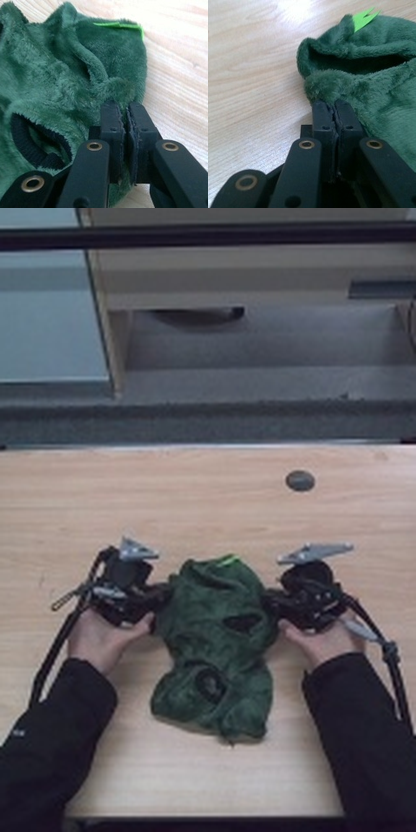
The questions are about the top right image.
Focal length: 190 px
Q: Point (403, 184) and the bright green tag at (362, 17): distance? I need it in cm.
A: 15.1 cm
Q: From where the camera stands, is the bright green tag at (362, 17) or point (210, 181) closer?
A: Point (210, 181)
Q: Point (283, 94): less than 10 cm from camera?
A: No
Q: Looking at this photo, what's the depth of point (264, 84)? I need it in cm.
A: 15.5 cm
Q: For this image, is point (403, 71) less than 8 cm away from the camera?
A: No
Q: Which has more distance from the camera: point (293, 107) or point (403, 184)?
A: Point (293, 107)
